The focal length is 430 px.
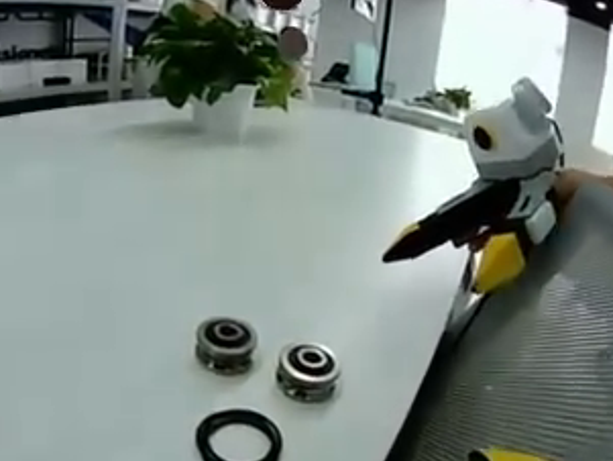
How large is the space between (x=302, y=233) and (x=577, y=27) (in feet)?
19.80

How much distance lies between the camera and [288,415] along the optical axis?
0.25 m

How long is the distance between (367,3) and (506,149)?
2097 millimetres

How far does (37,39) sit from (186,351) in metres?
2.98

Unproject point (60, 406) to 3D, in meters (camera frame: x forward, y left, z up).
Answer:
(0.209, 0.143, -0.104)

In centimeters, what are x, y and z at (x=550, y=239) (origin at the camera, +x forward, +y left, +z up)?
(33.6, -21.6, -0.4)

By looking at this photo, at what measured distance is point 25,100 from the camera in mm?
2219

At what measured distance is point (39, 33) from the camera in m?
2.29

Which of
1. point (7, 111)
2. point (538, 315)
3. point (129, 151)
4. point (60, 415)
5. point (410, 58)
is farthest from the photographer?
point (410, 58)

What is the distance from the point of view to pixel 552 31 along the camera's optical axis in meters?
4.61

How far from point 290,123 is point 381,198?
695mm

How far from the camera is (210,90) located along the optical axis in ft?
2.94

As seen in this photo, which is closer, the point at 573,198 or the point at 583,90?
the point at 573,198

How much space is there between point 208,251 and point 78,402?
0.23 meters

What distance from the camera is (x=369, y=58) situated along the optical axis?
2194 mm

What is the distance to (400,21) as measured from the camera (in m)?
5.38

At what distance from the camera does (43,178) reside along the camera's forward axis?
0.56m

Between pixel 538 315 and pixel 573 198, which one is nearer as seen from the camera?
pixel 538 315

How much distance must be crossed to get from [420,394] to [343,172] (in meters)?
0.57

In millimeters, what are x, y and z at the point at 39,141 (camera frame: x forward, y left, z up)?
(749, 536, 193)

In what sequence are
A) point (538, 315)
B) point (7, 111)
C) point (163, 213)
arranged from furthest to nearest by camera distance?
point (7, 111) → point (163, 213) → point (538, 315)

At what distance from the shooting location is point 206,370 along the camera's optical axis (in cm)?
27.1

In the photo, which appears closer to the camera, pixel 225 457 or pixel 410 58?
pixel 225 457
